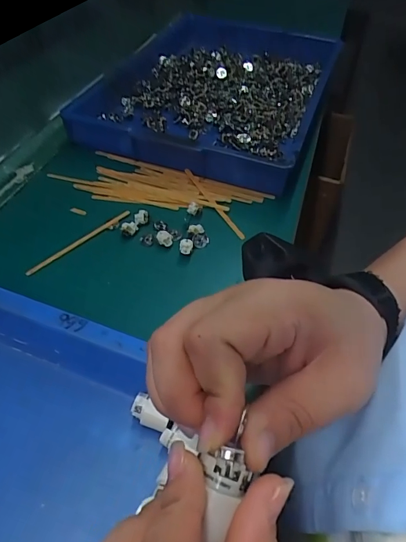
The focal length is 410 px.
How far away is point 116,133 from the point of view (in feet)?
1.58

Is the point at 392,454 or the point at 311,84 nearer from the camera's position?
the point at 392,454

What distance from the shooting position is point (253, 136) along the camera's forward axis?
54.0 centimetres

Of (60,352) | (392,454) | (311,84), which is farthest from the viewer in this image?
(311,84)

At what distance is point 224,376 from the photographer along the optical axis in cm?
14.6

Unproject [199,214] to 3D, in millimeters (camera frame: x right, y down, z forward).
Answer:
(-3, -60, 436)

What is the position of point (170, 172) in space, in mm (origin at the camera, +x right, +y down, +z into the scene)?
(-39, -118, 492)

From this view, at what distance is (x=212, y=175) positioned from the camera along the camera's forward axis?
0.48 meters

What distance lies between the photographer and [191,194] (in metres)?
0.46

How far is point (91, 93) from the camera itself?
0.55 m

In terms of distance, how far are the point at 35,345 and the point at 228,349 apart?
0.21 meters

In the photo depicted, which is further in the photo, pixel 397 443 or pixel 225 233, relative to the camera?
pixel 225 233

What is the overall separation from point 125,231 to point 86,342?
151 millimetres

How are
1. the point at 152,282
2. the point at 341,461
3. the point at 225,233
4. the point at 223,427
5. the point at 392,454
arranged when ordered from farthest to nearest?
the point at 225,233 → the point at 152,282 → the point at 341,461 → the point at 392,454 → the point at 223,427

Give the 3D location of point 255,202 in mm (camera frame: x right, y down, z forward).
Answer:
(59, -77, 466)

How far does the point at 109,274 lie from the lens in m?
0.38

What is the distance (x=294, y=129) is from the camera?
1.830ft

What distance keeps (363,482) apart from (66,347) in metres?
0.21

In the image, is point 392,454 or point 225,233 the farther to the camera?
point 225,233

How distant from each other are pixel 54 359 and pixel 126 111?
0.40m

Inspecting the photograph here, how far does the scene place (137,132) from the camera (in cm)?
46.3

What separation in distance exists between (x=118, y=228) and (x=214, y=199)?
112mm
